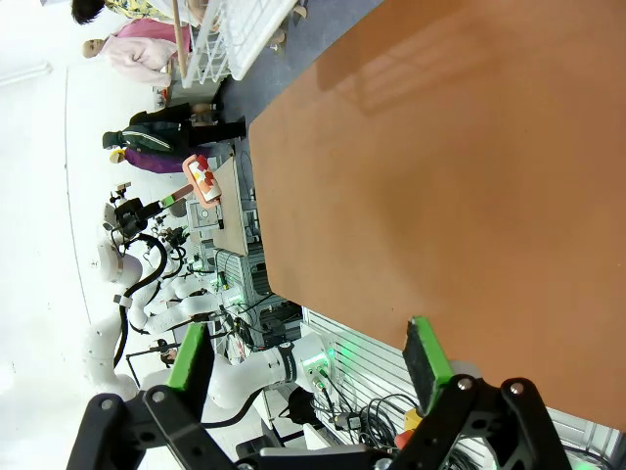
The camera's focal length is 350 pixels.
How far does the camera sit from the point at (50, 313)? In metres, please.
2.74
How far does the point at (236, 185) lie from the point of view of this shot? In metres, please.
2.05
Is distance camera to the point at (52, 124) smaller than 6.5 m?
Yes.
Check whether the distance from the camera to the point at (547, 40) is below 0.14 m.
No.
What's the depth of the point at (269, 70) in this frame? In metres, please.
2.84
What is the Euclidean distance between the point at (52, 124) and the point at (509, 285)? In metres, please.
3.94
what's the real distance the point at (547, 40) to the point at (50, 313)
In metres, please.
3.86
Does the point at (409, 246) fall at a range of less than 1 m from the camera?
Yes.
